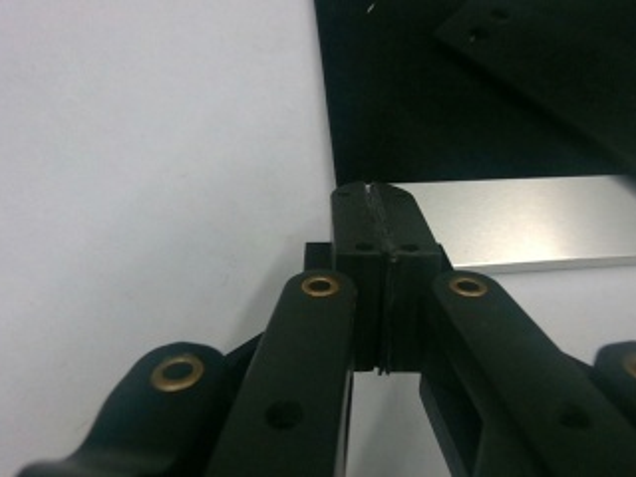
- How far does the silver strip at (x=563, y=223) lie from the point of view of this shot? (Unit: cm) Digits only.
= 13.2
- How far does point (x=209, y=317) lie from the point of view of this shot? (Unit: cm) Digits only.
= 11.5
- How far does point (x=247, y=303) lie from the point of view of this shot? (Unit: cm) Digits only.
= 11.7
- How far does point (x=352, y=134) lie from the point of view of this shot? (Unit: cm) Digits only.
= 14.8
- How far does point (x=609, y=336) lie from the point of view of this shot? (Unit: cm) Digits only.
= 11.7
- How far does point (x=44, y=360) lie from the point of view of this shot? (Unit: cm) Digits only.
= 10.8
